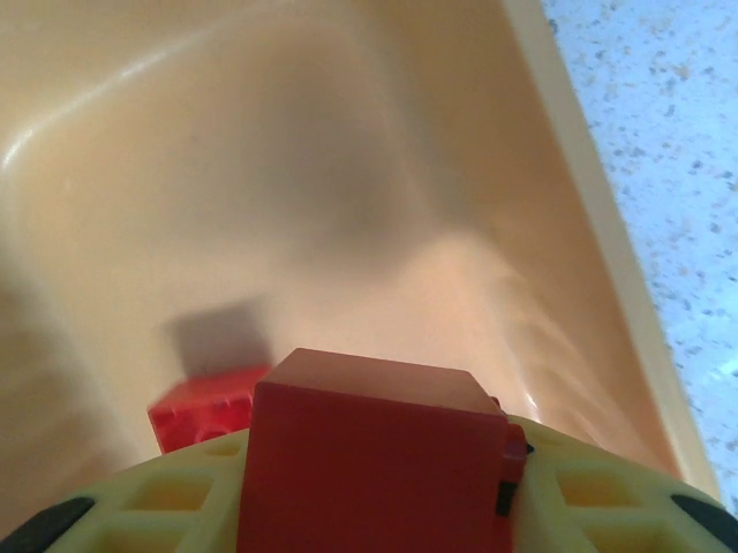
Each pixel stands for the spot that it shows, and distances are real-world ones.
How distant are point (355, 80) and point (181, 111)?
0.05 m

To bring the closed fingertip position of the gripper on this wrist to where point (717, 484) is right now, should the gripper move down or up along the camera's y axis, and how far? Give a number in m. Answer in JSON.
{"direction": "down", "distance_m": 0.035}

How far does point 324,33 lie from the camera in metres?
0.12

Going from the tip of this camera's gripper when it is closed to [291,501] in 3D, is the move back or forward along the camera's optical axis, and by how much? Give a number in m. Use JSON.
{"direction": "back", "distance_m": 0.034}

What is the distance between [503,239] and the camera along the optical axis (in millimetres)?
133

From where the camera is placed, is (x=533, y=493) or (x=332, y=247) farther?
(x=332, y=247)

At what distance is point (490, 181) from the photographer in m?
0.13

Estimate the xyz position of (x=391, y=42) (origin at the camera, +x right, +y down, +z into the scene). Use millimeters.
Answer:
(6, -66, 124)

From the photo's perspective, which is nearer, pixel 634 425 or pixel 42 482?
pixel 634 425

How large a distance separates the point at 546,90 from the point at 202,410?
0.440ft

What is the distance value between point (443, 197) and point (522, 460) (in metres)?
0.09

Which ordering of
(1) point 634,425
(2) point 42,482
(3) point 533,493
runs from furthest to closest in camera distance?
(2) point 42,482 > (1) point 634,425 > (3) point 533,493

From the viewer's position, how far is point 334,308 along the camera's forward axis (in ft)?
0.47

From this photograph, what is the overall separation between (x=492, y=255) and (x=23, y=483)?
147 millimetres

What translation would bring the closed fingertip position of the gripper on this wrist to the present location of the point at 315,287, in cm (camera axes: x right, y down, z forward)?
(-1.9, -3.3, 4.9)

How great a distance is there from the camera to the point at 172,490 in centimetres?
6.5

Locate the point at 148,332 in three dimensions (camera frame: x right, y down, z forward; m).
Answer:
(-0.073, 0.017, 0.147)

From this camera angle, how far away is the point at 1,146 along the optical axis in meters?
0.14

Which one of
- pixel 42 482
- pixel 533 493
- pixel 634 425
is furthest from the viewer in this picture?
pixel 42 482

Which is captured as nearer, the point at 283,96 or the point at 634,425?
the point at 634,425

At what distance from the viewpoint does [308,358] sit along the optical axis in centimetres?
7.4

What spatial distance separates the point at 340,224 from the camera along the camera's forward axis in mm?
138

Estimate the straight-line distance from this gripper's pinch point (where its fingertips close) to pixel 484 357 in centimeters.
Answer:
6.3

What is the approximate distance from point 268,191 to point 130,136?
0.144ft

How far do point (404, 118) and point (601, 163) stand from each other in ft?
0.20

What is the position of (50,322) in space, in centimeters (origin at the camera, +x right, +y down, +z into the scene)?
(-10.2, 1.3, 14.2)

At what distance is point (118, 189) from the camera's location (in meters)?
0.14
